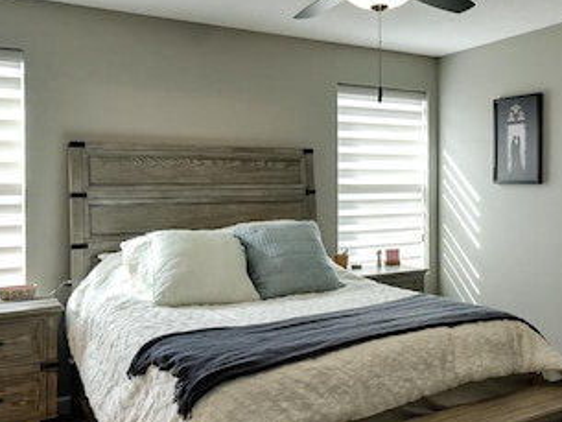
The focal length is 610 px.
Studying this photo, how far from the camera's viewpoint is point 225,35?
165 inches

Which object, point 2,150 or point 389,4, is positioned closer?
point 389,4

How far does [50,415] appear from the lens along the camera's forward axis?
3396 millimetres

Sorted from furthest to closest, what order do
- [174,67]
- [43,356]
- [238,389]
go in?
[174,67] → [43,356] → [238,389]

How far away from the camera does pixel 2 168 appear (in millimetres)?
3721

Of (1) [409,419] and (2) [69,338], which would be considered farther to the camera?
(2) [69,338]

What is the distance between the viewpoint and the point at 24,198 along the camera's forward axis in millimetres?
3736

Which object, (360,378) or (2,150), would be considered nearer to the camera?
(360,378)

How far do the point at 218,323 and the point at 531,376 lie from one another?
137 cm

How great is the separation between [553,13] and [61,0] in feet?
9.74

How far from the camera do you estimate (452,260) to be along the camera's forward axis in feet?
16.0

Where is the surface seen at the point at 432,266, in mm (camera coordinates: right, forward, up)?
(1285, 4997, -468)

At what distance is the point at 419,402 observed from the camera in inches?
89.8

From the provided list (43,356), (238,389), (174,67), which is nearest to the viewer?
(238,389)

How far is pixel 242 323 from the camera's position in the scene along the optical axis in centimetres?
266

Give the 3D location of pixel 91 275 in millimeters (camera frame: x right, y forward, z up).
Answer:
(-1048, 3635, -362)

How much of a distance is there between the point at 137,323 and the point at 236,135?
184cm

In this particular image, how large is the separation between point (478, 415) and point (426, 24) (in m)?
2.64

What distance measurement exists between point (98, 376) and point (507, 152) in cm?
303

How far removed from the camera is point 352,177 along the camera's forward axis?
468 cm

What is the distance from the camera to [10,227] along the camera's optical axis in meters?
3.75

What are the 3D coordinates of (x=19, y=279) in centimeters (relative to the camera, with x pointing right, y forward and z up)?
(-148, 377, -39)

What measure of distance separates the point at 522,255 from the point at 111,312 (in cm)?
277
